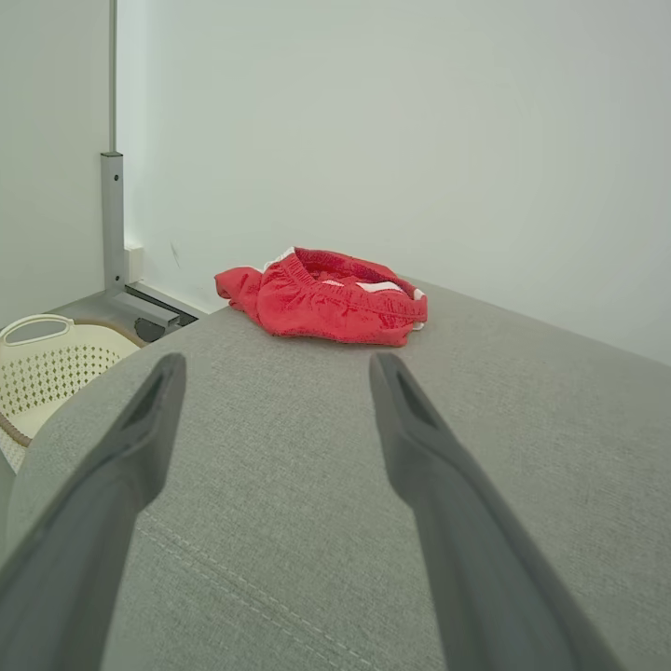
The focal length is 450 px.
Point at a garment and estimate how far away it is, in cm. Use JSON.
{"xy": [322, 294], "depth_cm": 42.1}
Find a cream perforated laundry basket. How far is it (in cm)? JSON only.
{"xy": [33, 371], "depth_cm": 76.5}
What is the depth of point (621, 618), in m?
0.220
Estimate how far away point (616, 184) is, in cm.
59.5
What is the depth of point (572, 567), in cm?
24.0
